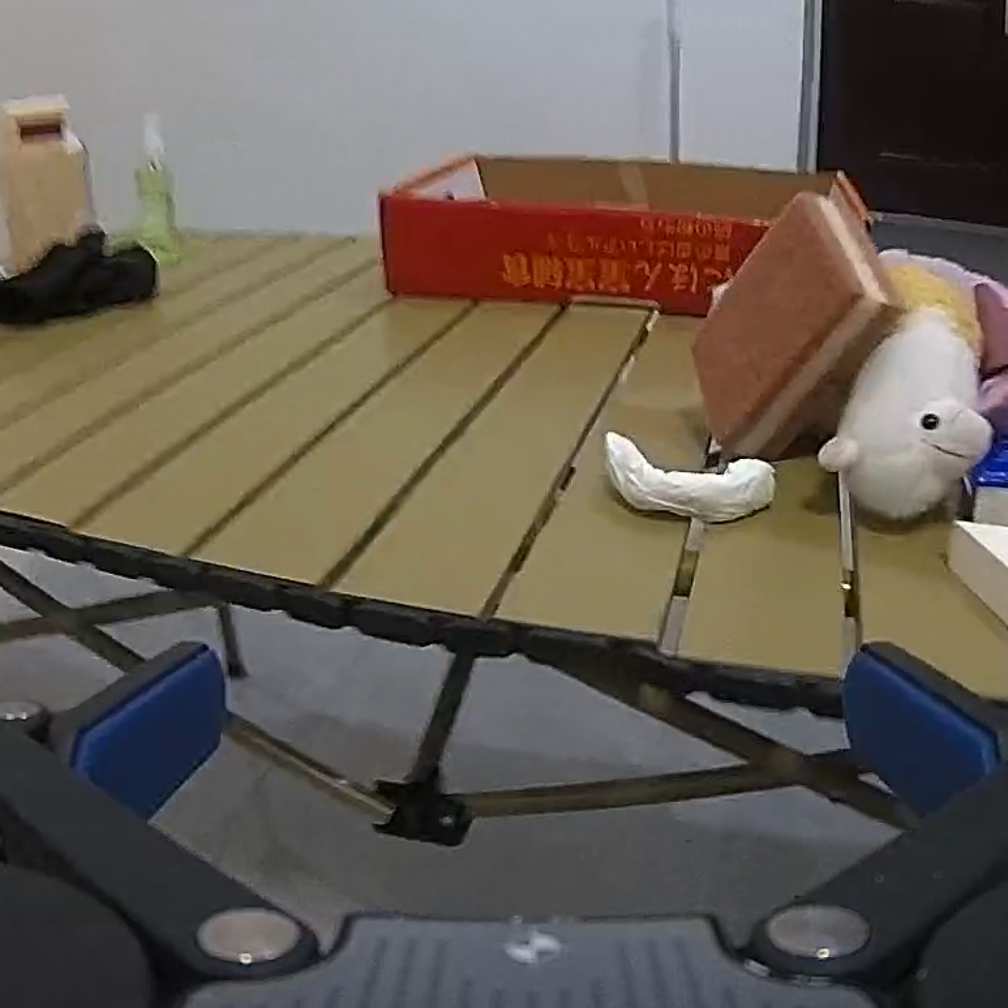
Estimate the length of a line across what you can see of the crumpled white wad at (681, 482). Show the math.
True size ≈ 6.8 cm
Edge pixels: (604, 467), (772, 500)
Size in pixels = sqrt((772 - 604)^2 + (500 - 467)^2) = 171 px
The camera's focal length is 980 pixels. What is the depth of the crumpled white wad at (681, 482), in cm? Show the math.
Depth = focal length * true size / size in pixels = 980 * 6.8 / 171 = 39.0 cm
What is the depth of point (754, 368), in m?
0.410
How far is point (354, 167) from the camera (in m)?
2.021
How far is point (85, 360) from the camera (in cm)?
56.0
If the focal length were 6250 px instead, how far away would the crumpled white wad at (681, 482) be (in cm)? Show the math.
Depth = focal length * true size / size in pixels = 6250 * 6.8 / 171 = 248.5 cm
